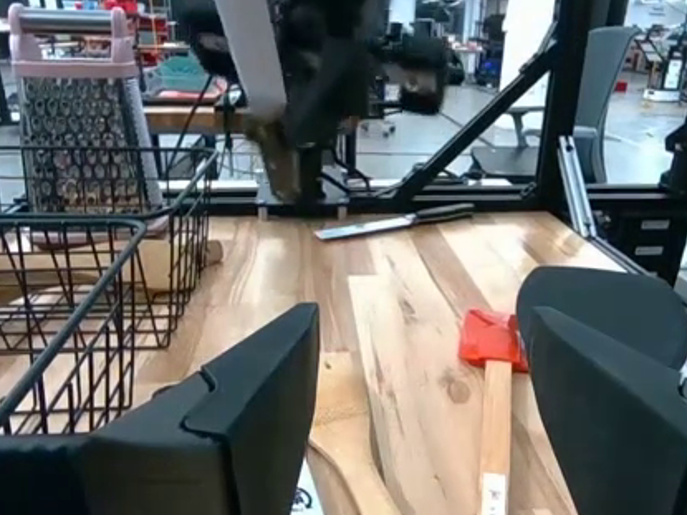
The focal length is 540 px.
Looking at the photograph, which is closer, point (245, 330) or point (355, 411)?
point (355, 411)

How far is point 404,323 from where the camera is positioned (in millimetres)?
481

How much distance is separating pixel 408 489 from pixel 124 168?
0.520m

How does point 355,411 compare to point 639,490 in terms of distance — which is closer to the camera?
point 639,490

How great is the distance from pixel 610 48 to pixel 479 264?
146.2 centimetres

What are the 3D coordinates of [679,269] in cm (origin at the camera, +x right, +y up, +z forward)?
(56.8, -2.0, 86.5)

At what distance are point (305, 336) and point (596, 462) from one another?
0.162 feet

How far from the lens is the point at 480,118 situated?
0.767 meters

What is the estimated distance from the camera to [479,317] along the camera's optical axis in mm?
475

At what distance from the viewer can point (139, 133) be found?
2.173 ft

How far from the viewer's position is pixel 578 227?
2.405 ft

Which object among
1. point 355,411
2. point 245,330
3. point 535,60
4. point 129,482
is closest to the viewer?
point 129,482

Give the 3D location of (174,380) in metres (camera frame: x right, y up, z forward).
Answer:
(-0.122, -0.089, 0.399)

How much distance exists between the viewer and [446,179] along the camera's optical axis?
0.886 m

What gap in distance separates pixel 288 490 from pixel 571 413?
1.85 inches

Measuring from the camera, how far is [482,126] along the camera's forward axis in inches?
30.31

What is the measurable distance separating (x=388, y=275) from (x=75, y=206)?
1.266ft

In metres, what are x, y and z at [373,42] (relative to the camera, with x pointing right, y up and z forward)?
(0.021, 0.146, 0.360)

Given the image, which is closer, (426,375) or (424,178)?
(426,375)

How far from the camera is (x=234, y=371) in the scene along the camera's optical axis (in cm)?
7.7

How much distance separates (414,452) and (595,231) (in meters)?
0.519

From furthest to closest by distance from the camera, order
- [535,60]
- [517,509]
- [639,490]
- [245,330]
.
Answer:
[535,60]
[245,330]
[517,509]
[639,490]

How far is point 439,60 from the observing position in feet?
1.155
